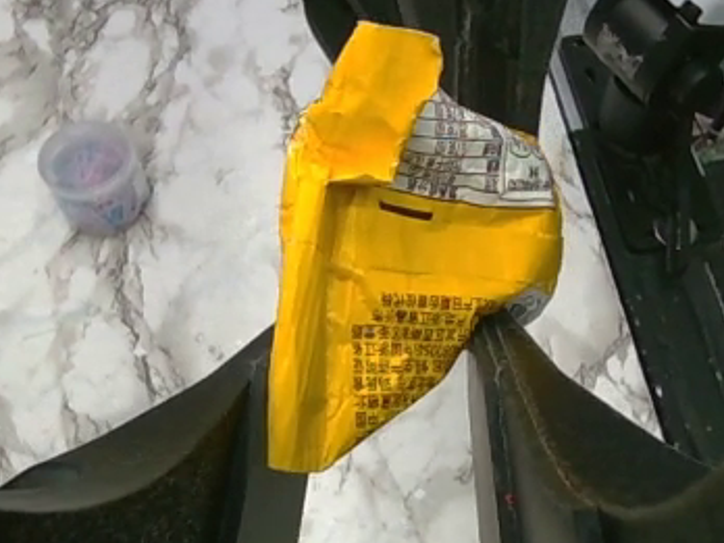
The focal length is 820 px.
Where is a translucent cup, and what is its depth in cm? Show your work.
Location: (88, 161)
Opposite edges: (68, 126), (125, 225)
Size in pixels = √((125 − 68)² + (225 − 126)²) = 114 px
Real size ≈ 7.4 cm
Depth = focal length × real size ÷ size in pixels = 820 × 7.4 ÷ 114 = 53.2 cm
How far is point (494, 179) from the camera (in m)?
0.126
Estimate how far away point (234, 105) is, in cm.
61.3
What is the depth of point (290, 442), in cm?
10.7
